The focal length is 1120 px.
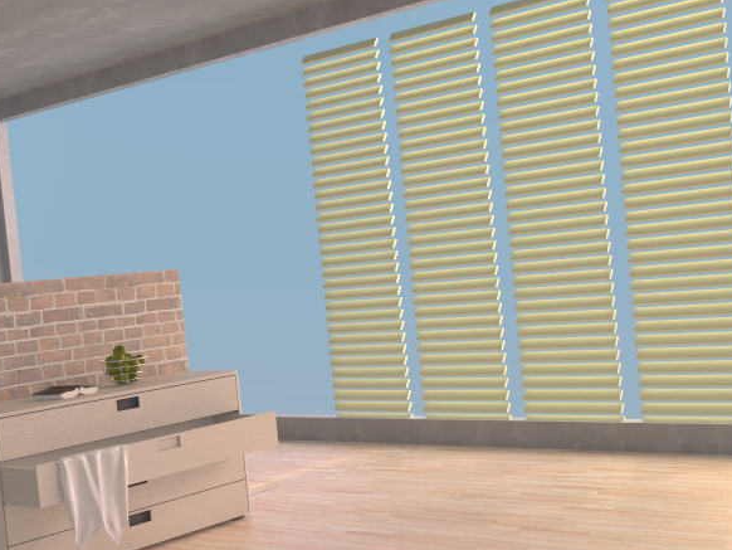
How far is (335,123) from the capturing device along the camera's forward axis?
632 cm

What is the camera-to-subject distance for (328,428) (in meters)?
6.46

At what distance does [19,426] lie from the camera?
12.4 ft

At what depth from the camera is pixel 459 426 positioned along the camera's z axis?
587 cm

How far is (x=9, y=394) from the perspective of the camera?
14.0 ft

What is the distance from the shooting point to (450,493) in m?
4.68

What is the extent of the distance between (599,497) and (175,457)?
165 cm

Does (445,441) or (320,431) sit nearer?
(445,441)

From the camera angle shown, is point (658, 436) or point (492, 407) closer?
point (658, 436)

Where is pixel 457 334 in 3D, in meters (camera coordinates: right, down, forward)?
(0.48, 0.31, 5.89)

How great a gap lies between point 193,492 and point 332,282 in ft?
7.45

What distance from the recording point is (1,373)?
4.26 m

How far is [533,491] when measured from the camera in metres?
4.58

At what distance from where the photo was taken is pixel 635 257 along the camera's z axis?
522cm

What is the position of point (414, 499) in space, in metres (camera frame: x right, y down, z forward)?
(0.20, 0.94, 4.65)

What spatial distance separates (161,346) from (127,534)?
101 cm

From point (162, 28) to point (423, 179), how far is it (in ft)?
5.99

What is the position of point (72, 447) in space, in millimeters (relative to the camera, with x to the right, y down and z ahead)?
(-1087, 639, 4108)

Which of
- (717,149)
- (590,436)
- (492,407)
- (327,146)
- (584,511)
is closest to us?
(584,511)

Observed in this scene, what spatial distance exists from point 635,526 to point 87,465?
1.89 meters

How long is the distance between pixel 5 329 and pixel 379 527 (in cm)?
162

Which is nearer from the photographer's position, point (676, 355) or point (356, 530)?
point (356, 530)

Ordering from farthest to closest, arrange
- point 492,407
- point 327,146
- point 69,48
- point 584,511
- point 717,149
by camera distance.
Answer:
point 69,48
point 327,146
point 492,407
point 717,149
point 584,511
